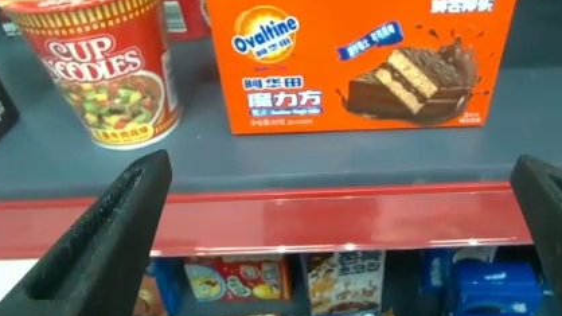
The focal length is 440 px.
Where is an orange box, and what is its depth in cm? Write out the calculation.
Position in the image: (358, 41)
Opposite edges: (216, 50), (504, 38)
Size in the image = √((504 - 216)² + (50 - 38)²) = 288 px
Actual size ≈ 17.0 cm
Distance = focal length × actual size / size in the image = 440 × 17.0 / 288 = 26.0 cm
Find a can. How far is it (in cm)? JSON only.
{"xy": [81, 4], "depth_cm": 22.8}
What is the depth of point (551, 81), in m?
0.340
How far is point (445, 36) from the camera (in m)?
0.257
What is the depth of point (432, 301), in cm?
64.6
